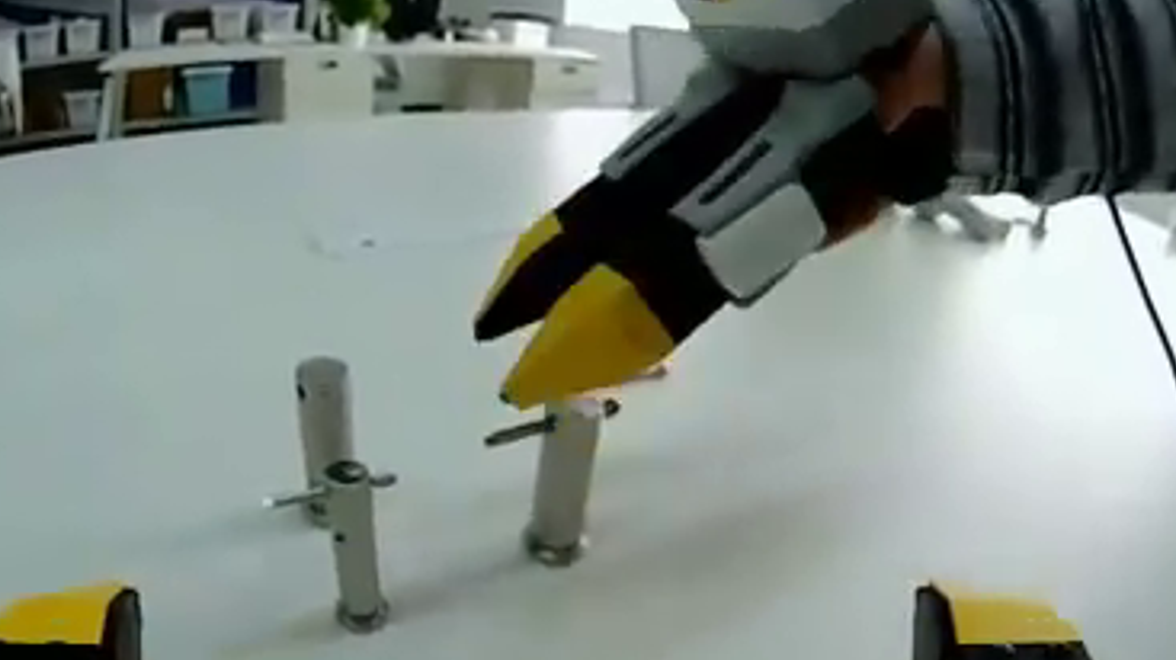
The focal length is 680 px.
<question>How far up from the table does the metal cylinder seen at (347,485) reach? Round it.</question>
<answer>As it sits, the metal cylinder seen at (347,485) is 6 centimetres tall.</answer>
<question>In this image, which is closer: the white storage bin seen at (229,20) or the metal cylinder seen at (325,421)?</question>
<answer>Between the white storage bin seen at (229,20) and the metal cylinder seen at (325,421), the one more in the foreground is the metal cylinder.</answer>
